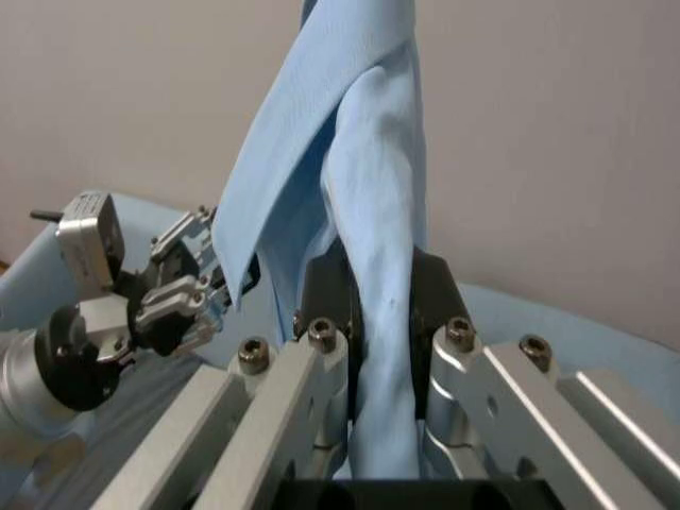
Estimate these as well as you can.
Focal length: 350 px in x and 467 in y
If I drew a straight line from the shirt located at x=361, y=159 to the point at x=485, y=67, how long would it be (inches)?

22

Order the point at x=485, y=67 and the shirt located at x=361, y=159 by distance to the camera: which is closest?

shirt located at x=361, y=159

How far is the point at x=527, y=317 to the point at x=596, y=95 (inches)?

12

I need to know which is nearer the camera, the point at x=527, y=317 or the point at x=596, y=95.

point at x=596, y=95

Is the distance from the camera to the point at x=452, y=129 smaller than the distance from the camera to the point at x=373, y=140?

No.

